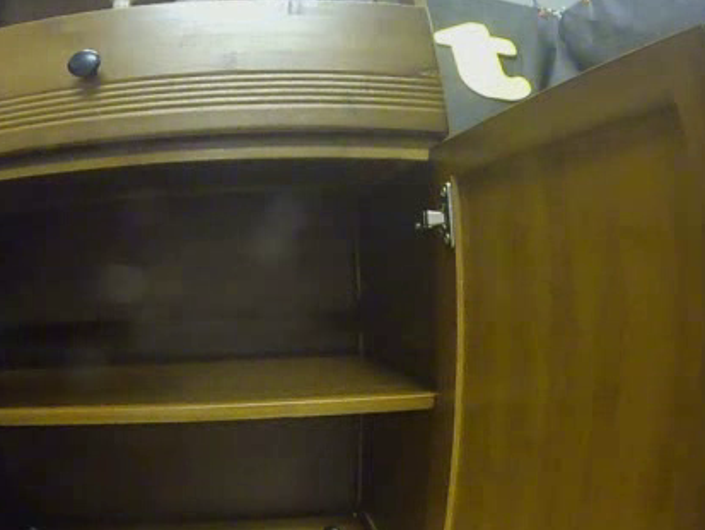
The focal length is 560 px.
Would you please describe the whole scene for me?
A brown wooden cabinet stands with its right-hand door open, showing a dark interior with a shelf across it. Above the opening is a drawer front with grooved lines and a round dark knob. At the top right, behind the door, there is a dark surface with a pale yellow shape like a letter t.
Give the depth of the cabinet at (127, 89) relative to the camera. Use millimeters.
about 395 millimeters
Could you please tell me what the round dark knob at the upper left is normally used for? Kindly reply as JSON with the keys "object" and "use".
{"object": "round dark knob", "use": "gripping to pull the drawer open or push it closed"}
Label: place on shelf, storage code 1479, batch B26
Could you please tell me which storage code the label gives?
Storage code 1479.
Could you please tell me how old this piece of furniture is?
I'm afraid the photo can't show how old it is.
